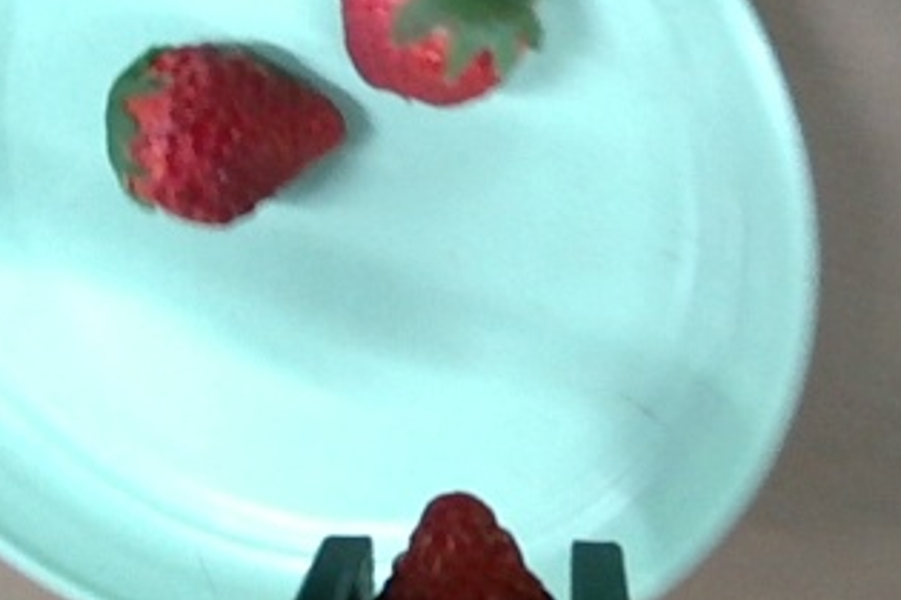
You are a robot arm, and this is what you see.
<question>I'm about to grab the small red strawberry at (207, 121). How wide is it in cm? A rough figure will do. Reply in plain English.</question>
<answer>About 3 centimetres, judging by the image.</answer>
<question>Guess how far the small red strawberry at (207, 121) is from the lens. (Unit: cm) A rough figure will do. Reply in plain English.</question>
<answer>I'd estimate 18 centimetres.</answer>
